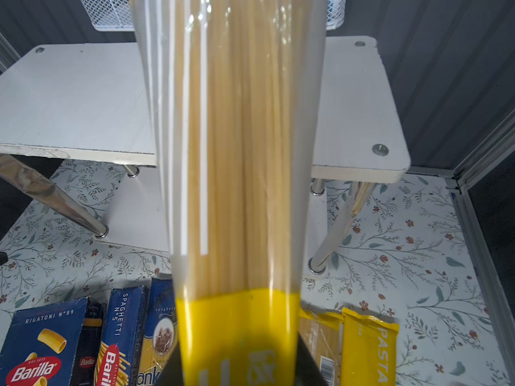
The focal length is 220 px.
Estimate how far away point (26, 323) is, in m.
0.407
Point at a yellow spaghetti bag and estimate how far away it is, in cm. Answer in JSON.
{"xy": [367, 370], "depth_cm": 35.2}
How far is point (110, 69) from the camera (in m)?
0.297
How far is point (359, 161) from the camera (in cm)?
17.8
